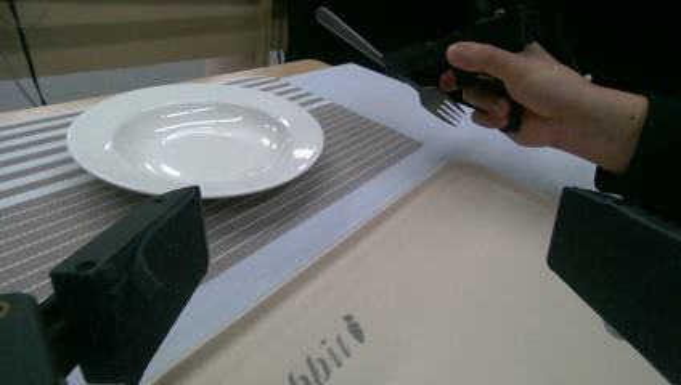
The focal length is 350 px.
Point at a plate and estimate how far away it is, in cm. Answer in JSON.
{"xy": [220, 138], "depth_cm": 36.1}
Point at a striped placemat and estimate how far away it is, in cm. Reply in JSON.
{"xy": [60, 204], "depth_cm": 25.9}
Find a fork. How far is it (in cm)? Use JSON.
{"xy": [436, 100], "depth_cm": 35.6}
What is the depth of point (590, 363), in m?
0.217
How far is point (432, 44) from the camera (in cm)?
33.0
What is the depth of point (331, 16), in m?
0.334
